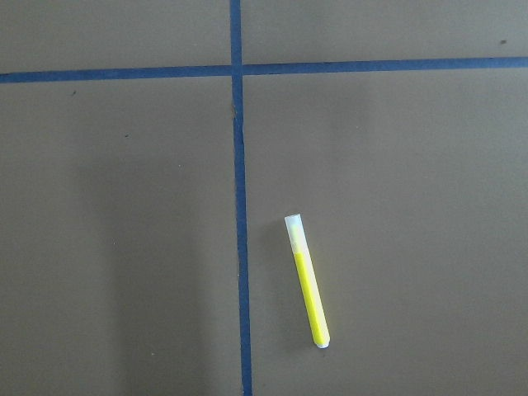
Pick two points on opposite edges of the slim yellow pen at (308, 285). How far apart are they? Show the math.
True size ≈ 13.0 cm
Edge pixels: (292, 215), (323, 347)
Size in the image = √((323 − 292)² + (347 − 215)²) = 136 px
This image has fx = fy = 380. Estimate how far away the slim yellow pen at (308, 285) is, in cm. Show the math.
Distance = focal length × true size ÷ size in the image = 380 × 13.0 ÷ 136 = 36.3 cm
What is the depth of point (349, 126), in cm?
37.2
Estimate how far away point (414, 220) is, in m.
0.376
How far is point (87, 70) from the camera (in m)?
0.368
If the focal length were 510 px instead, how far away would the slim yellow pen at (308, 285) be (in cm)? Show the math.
Distance = focal length × true size ÷ size in the image = 510 × 13.0 ÷ 136 = 48.8 cm
